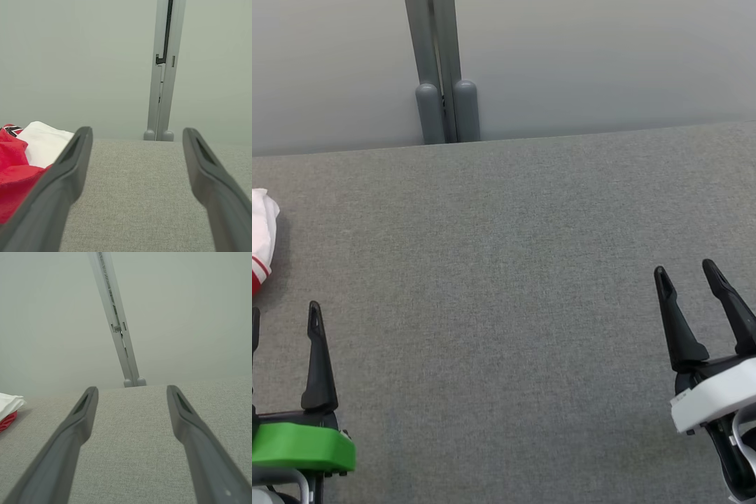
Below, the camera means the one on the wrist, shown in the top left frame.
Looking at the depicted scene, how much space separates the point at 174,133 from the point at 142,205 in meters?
0.55

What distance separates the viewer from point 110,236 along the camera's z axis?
253 millimetres

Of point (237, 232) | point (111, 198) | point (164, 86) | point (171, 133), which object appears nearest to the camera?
point (237, 232)

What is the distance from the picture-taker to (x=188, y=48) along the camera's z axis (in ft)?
2.25

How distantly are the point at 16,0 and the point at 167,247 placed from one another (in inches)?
27.81

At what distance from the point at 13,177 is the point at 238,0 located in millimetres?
720

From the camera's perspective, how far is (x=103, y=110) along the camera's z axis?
0.77 m

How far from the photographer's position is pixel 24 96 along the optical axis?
74.3cm

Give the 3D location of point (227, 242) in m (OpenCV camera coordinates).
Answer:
(0.028, 0.032, 0.062)

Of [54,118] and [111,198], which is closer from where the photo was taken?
[111,198]

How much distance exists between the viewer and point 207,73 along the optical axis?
0.72 metres

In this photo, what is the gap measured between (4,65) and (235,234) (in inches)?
31.02

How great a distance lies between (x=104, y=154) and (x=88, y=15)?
1.454 feet

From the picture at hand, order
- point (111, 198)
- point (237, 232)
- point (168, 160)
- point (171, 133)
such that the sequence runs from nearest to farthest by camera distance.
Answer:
point (237, 232) → point (111, 198) → point (168, 160) → point (171, 133)

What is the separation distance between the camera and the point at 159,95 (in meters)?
0.75

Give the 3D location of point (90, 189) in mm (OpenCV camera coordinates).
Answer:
(-49, 89, 319)

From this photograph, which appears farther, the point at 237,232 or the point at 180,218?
the point at 180,218

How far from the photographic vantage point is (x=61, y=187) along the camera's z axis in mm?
73

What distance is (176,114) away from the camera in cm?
78.2

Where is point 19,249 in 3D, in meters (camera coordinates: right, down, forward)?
(-0.026, 0.030, 0.056)

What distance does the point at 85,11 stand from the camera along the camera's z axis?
2.101 ft

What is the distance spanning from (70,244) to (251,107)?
746 millimetres
